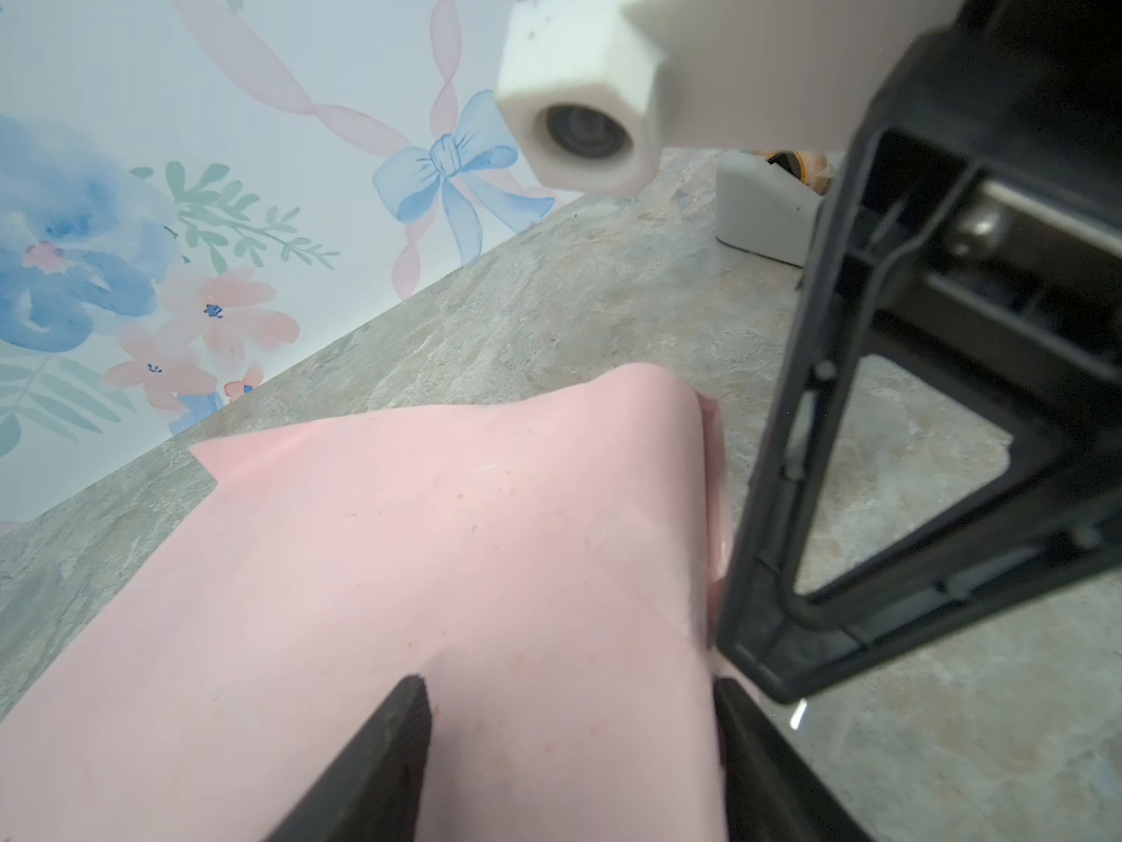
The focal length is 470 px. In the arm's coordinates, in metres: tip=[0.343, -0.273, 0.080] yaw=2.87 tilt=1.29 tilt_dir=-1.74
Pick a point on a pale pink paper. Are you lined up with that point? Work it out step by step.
Pale pink paper: at (488, 547)
Going straight down, the gripper lands at: (569, 704)
Gap right in the picture ≈ -0.020 m
Gap up in the picture ≈ 0.035 m
Picture right, in the arm's axes = (cos(yaw), sin(yaw)) = (cos(2.87), sin(2.87)) = (-0.963, 0.268)
Picture up, in the arm's axes = (-sin(yaw), cos(yaw)) = (-0.268, -0.963)
Move = gap right × picture right + gap up × picture up = -0.020 × (-0.963, 0.268) + 0.035 × (-0.268, -0.963) = (0.010, -0.039) m
Target = tip + move = (0.343, -0.273) + (0.010, -0.039) = (0.353, -0.312) m
Length of the move = √(0.010² + (-0.039)²) = 0.040 m
Lined up (within 0.02 m)? 0.040 ≥ 0.02, so no
